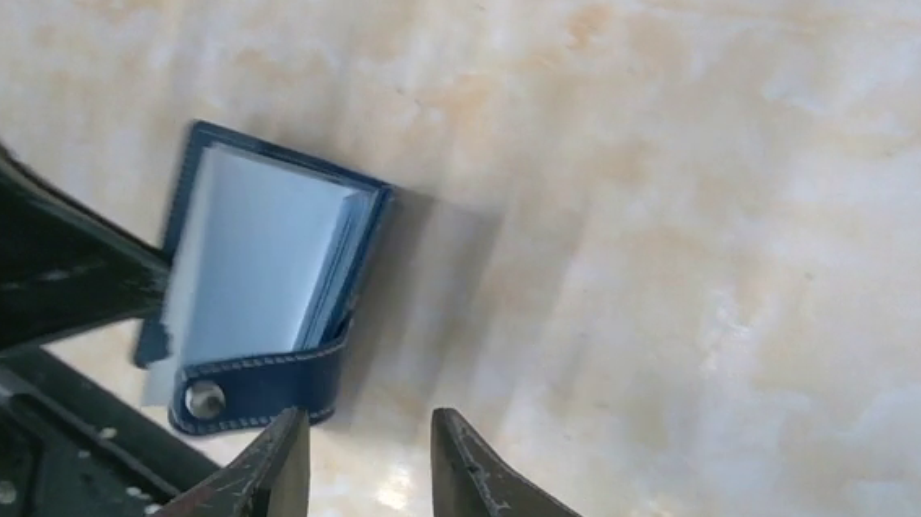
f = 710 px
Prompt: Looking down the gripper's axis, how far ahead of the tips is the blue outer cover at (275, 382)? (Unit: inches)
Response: 1.2

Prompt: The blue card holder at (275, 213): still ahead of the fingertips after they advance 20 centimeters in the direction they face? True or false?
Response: False

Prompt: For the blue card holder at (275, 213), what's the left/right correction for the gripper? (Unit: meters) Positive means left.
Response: 0.032

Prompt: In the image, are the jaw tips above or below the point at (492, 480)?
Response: Above

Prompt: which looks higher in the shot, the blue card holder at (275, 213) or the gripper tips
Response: The blue card holder at (275, 213)

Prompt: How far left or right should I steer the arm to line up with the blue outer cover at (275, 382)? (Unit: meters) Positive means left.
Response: 0.027

